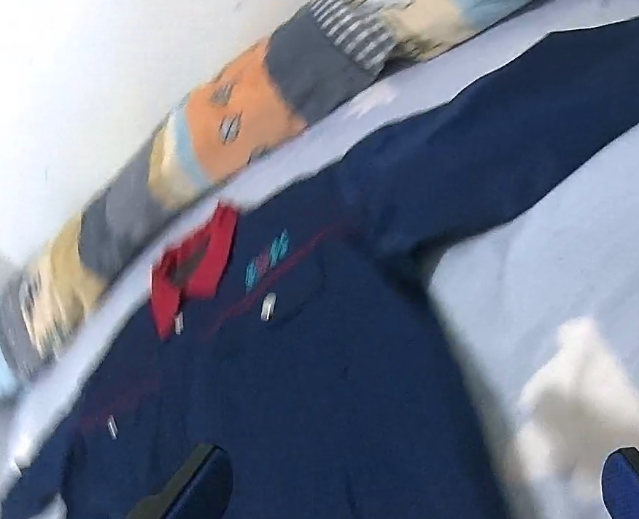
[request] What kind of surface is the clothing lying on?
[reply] It is lying on a pale, bluish-white fabric surface that looks like a bed.
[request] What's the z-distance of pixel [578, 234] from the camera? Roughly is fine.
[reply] Approx. 0.23 m
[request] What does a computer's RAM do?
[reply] RAM temporarily holds the data and programs that the computer is currently using.
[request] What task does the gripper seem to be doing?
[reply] Handling or folding a garment
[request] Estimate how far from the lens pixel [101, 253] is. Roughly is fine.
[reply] Approx. 0.77 m
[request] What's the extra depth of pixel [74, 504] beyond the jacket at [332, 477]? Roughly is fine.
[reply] Approx. 0.17 m
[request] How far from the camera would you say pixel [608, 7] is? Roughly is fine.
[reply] Approx. 0.40 m
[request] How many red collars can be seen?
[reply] There is one red collar.
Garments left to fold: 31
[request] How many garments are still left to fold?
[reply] 31 garments
